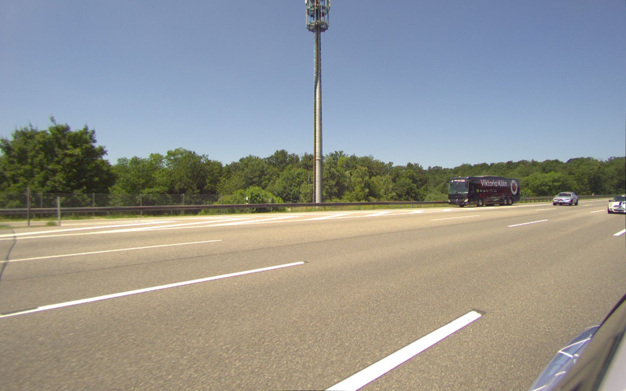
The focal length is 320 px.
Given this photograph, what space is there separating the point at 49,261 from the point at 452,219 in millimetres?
16906

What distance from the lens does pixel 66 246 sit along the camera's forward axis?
838 centimetres

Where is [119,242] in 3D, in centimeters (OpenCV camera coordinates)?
(-524, 135, 896)

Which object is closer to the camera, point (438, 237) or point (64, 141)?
point (438, 237)

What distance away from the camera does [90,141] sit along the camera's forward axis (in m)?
25.4

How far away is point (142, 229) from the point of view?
468 inches

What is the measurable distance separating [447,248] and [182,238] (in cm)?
760

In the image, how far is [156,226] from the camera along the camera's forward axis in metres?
12.8

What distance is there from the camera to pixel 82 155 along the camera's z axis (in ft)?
77.4

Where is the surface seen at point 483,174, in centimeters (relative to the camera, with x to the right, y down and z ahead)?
(2122, -203, 3940)

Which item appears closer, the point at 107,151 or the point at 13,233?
the point at 13,233

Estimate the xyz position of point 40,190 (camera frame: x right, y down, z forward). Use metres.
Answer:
(-17.57, -0.10, 21.18)

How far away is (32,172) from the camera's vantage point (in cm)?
2200

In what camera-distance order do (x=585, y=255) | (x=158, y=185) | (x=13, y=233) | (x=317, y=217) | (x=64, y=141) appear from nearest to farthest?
1. (x=585, y=255)
2. (x=13, y=233)
3. (x=317, y=217)
4. (x=64, y=141)
5. (x=158, y=185)

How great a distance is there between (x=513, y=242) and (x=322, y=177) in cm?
5773

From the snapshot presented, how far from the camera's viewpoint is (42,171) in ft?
72.1

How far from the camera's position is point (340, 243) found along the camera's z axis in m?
9.18

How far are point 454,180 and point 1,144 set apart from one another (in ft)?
134

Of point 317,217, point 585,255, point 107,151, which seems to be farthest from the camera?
point 107,151

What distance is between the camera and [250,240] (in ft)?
31.2

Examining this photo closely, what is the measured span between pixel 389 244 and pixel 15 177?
2705cm

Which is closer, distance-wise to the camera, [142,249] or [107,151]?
[142,249]

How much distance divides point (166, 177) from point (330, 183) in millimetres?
38075
